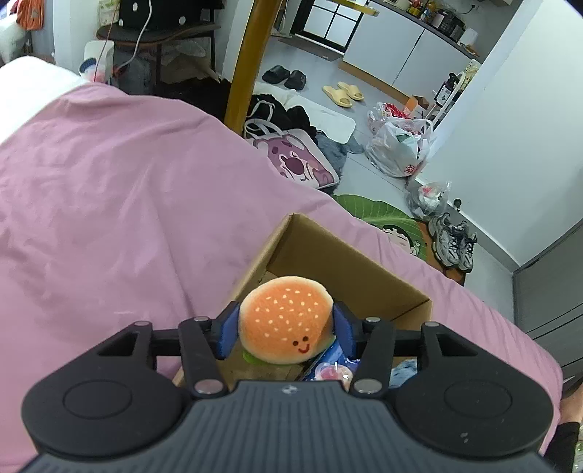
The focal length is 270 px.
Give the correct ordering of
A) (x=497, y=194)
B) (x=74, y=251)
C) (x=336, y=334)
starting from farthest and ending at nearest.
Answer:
(x=497, y=194) → (x=74, y=251) → (x=336, y=334)

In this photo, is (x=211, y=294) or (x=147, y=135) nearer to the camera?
(x=211, y=294)

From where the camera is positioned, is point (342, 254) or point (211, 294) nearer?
point (342, 254)

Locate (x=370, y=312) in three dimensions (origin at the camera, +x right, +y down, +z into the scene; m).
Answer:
(0.083, 0.071, 0.263)

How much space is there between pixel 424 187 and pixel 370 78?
139.0 cm

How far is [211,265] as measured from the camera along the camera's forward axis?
10.68 inches

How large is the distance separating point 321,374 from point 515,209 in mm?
1408

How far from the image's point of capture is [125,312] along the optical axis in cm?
21.5

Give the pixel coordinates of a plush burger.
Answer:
[286, 323]

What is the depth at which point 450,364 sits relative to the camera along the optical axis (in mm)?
61

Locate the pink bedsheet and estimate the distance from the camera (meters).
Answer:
(127, 200), 0.276 meters

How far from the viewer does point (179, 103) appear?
1.180 ft

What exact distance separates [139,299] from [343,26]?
2.909 meters

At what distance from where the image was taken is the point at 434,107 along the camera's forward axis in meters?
1.210

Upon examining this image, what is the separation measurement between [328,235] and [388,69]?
7.446 ft

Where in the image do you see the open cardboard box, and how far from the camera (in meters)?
(349, 269), 0.237 meters

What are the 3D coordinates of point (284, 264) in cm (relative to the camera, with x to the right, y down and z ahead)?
(-0.4, 2.1, 26.8)

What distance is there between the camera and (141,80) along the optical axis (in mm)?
808

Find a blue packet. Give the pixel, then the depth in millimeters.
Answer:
(328, 368), 219 millimeters

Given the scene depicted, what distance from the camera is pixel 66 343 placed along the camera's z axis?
0.580 ft

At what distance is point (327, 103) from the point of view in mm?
1487
